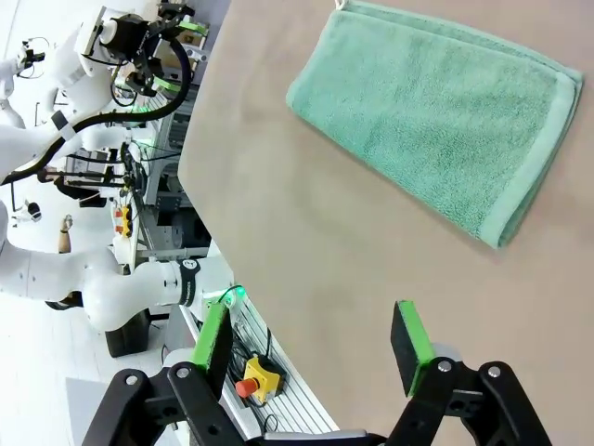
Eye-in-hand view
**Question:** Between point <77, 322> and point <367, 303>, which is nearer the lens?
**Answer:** Point <367, 303>.

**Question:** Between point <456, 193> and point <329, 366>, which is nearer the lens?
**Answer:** Point <456, 193>.

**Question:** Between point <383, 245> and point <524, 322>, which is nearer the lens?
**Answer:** Point <524, 322>.

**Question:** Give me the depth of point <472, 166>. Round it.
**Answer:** 0.27 metres.

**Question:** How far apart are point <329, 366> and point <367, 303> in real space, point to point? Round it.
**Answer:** 0.11 metres.

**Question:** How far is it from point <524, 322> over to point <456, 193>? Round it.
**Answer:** 0.13 metres.

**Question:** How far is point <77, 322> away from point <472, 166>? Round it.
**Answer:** 3.45 metres.

